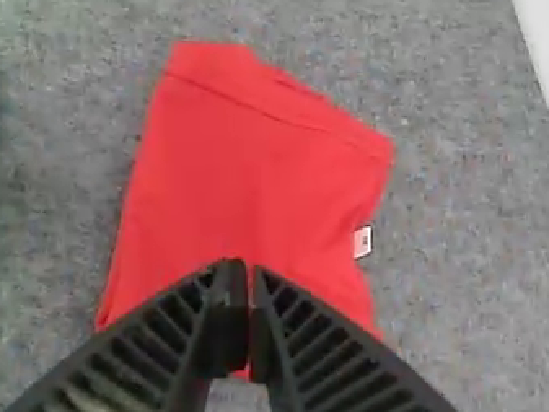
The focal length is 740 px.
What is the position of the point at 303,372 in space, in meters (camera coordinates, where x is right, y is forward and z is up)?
(0.004, 0.107, -0.024)

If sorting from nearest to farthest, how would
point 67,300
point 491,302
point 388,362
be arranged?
point 388,362
point 67,300
point 491,302

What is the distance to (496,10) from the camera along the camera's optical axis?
0.592 metres

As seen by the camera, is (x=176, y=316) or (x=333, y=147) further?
(x=333, y=147)

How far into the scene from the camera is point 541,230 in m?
0.532

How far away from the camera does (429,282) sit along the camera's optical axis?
1.533 ft

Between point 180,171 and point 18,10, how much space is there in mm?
125

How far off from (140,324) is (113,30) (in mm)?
336

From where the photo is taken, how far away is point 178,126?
39.5cm

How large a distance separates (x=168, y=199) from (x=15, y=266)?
78mm

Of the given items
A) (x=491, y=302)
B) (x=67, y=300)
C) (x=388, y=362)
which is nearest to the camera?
(x=388, y=362)

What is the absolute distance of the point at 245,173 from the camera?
40.3cm

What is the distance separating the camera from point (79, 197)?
371mm

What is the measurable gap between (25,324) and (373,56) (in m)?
0.296

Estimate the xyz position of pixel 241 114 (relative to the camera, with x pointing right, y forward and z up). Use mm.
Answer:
(-18, 416, 52)

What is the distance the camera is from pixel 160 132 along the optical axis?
389mm

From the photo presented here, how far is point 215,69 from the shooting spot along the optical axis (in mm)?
418

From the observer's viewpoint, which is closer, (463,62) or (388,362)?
(388,362)

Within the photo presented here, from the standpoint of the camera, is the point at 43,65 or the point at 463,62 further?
the point at 463,62

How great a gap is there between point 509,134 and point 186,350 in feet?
1.595

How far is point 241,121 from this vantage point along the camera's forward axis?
16.30 inches

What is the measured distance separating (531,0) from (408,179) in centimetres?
24.2

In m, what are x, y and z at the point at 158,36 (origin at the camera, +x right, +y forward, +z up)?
(-0.068, 0.430, 0.100)
